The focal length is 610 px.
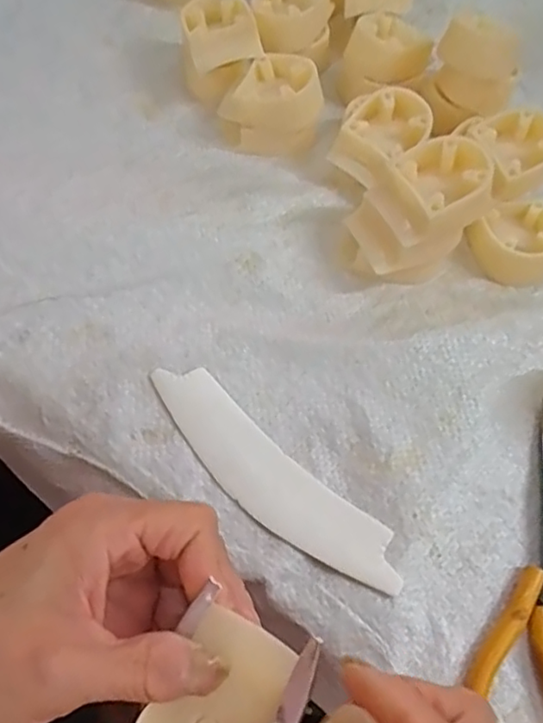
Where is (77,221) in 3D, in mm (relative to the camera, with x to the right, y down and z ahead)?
(-113, -82, 351)

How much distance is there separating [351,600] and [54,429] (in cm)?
17.0

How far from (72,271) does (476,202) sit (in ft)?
0.728

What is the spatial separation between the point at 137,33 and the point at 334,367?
1.018ft

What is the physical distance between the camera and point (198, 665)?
7.51 inches

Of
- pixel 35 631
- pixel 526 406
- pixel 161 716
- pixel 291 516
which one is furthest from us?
pixel 526 406

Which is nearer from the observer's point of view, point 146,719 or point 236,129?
point 146,719

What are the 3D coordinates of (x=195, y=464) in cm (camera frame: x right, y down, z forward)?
(-3.8, 5.1, 30.4)

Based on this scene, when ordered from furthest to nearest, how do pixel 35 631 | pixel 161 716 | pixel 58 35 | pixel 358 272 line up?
pixel 58 35 > pixel 358 272 > pixel 161 716 > pixel 35 631

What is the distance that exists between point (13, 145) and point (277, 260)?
18.7 centimetres

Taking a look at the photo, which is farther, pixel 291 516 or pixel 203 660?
pixel 291 516

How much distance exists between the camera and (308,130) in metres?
0.393

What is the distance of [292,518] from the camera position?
0.292m

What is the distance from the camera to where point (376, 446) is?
0.310m

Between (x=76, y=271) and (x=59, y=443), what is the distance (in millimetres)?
98

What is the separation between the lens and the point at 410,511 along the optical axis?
29.3 centimetres

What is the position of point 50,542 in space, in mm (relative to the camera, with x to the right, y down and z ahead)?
(-71, 58, 195)

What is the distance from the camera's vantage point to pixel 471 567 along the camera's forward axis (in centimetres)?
28.9

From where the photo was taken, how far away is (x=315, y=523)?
0.290 meters

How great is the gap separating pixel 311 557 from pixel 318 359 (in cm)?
10.5

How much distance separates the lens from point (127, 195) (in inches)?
14.51

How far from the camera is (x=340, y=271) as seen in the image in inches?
14.23
